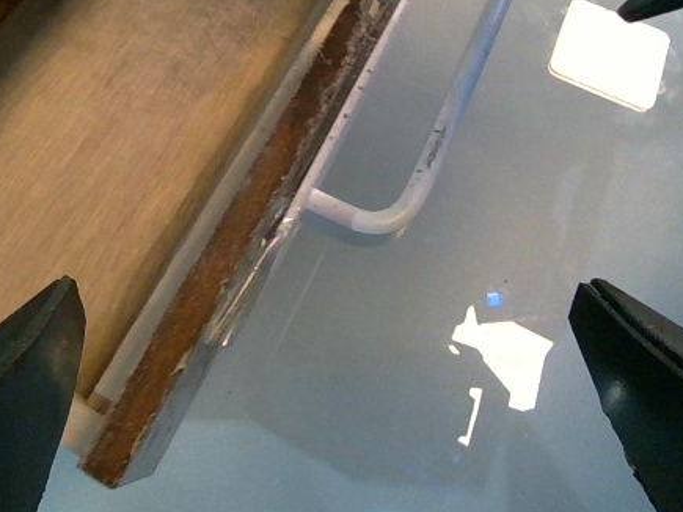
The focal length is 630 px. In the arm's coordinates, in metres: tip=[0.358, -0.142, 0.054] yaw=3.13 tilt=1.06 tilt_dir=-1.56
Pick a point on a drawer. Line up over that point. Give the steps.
Drawer: pixel (126, 140)
Spot straight below the gripper: (283, 466)
Offset right in the image ≈ -0.059 m
Offset up in the image ≈ 0.086 m
Image right, in the arm's axes = (cos(yaw), sin(yaw)) = (cos(3.13), sin(3.13)) = (-1.000, 0.012)
Image up, in the arm's axes = (-sin(yaw), cos(yaw)) = (-0.012, -1.000)
Move = offset right * image right + offset up * image up = -0.059 * (-1.000, 0.012) + 0.086 * (-0.012, -1.000) = (0.058, -0.087) m
New position = tip + move = (0.358, -0.142) + (0.058, -0.087) = (0.416, -0.229) m
Length of the move = sqrt(0.058^2 + (-0.087)^2) = 0.105 m
Already lined up (within 0.02 m)? 0.105 >= 0.02, so no
